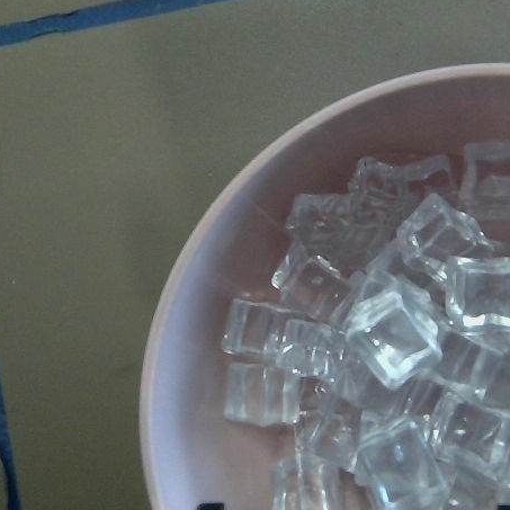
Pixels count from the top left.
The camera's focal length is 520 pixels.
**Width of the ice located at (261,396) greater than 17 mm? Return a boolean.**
true

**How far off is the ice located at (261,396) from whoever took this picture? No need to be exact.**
about 200 mm

